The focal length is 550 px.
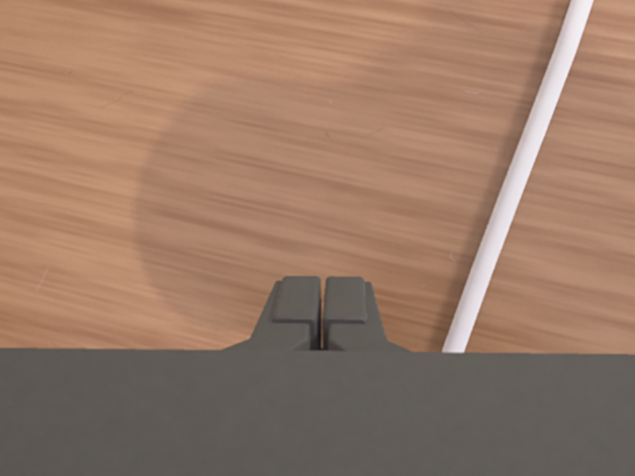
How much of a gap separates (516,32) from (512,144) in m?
0.032

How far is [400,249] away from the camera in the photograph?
6.27 inches

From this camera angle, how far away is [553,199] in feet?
0.501

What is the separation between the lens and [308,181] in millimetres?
165

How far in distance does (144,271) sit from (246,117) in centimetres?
5.7

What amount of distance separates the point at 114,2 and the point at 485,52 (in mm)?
116

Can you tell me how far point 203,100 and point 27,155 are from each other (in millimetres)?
60

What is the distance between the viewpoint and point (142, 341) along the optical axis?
17.1cm

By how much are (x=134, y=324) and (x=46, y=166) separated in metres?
0.059

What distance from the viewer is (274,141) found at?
167 mm

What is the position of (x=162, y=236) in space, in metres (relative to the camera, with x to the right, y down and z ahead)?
(-0.047, 0.000, 0.172)

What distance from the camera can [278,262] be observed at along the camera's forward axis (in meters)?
0.165

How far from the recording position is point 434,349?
0.156 metres

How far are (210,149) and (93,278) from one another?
55 mm

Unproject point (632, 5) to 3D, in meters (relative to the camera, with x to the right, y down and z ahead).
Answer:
(0.088, -0.065, 0.151)

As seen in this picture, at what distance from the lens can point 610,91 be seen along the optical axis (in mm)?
151

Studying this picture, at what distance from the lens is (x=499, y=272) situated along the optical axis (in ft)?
0.506

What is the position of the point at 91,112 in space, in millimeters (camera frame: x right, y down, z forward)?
(-71, -40, 177)
